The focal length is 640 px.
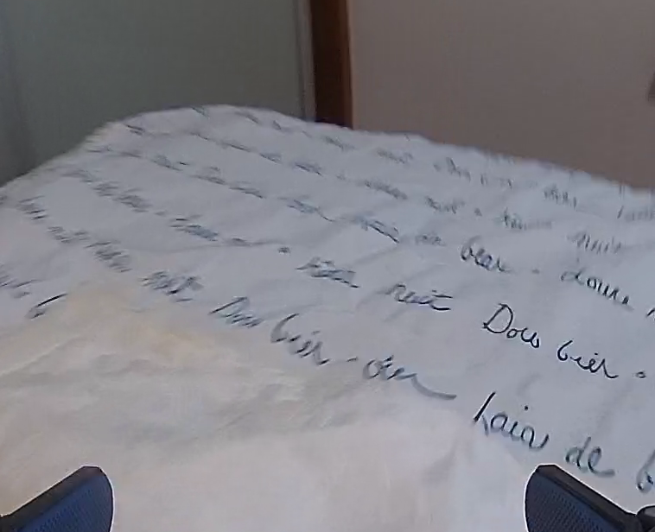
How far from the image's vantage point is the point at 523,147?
135.4cm

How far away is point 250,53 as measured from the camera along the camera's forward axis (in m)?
1.29

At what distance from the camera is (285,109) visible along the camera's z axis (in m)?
1.42

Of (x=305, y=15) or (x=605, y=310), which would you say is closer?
(x=605, y=310)

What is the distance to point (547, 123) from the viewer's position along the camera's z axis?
1296mm

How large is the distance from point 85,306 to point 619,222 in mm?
324

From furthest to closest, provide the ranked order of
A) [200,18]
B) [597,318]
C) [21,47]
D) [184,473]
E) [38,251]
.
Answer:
[200,18] → [21,47] → [38,251] → [597,318] → [184,473]

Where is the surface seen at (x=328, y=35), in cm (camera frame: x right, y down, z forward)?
(0.3, -54.1, 144.8)

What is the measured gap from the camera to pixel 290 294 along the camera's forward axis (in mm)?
335

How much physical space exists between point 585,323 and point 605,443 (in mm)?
80

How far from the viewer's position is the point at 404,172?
0.46 meters

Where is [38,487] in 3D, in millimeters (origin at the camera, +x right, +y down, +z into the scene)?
(-115, 86, 227)

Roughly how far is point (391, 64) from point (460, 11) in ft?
0.74

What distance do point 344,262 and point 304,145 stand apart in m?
0.19

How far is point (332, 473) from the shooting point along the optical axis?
0.23 meters

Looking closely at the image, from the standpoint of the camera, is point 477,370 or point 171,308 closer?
point 477,370

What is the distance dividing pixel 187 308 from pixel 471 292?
147 mm

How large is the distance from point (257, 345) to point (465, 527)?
0.14 meters

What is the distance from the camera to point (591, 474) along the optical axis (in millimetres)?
218

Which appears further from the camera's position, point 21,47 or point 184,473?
point 21,47

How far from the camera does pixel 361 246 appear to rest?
374 millimetres

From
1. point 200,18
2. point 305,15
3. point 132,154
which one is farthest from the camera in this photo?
point 305,15

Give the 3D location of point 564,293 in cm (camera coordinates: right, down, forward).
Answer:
(12.2, 1.3, 31.8)
